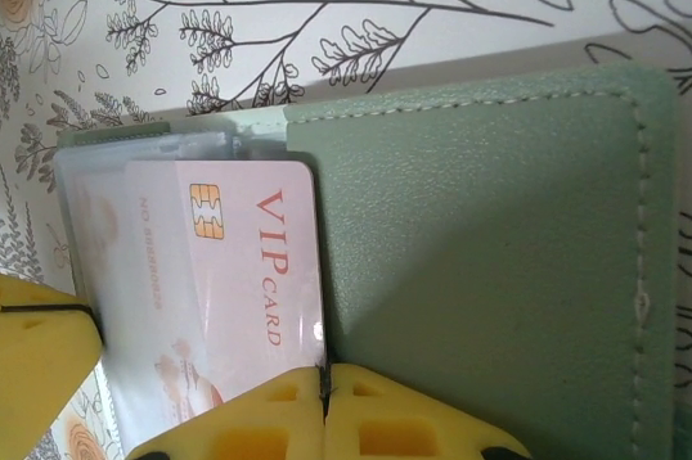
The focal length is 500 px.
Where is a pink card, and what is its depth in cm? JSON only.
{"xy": [227, 229], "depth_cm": 10.1}
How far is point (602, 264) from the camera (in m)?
0.062
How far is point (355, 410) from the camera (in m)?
0.073
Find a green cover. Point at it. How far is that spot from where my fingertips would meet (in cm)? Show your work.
Where the fingertips would meet: pixel (324, 391), depth ≈ 9.3 cm
Green cover: pixel (498, 220), depth ≈ 6.9 cm
Ahead = object depth - fingertip depth = 6.9 - 9.3 = -2.4 cm
Right of the fingertips ≈ 2.4 cm
Down from the fingertips ≈ -3.3 cm
Straight-line distance = √(ahead² + right² + down²) = √((-2.4)² + 2.4² + (-3.3)²) = 4.7 cm
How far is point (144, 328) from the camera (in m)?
0.131
